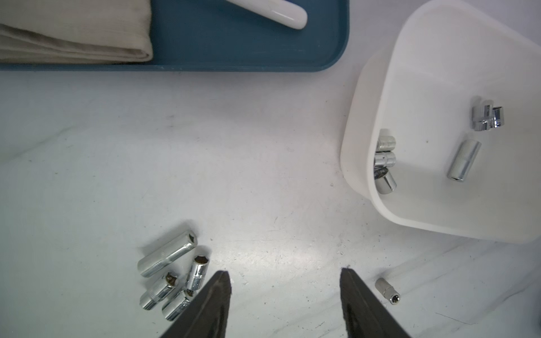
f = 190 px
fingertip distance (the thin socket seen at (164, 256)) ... 5 in
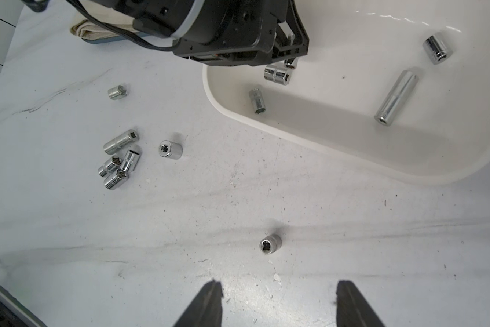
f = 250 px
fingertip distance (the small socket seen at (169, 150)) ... 10 in
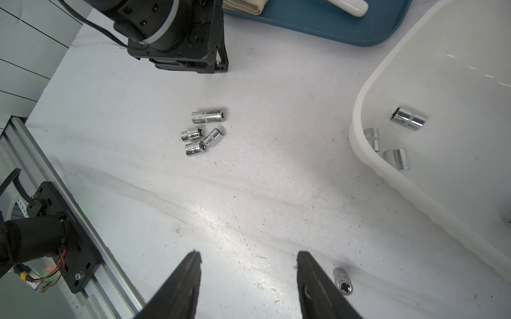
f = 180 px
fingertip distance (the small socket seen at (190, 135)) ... 8 in
